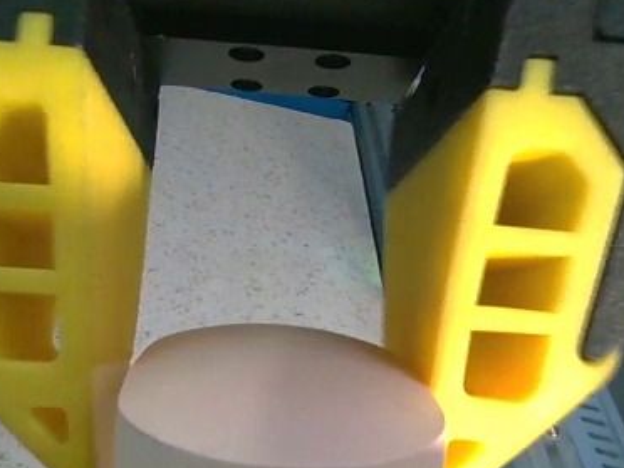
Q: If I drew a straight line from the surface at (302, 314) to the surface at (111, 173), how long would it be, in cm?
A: 31.2 cm.
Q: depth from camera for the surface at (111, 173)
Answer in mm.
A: 90 mm.
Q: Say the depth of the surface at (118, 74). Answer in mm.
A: 94 mm.
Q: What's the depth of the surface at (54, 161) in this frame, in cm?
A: 7.8 cm.
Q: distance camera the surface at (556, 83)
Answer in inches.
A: 3.2 in.
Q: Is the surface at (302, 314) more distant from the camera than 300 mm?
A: Yep.
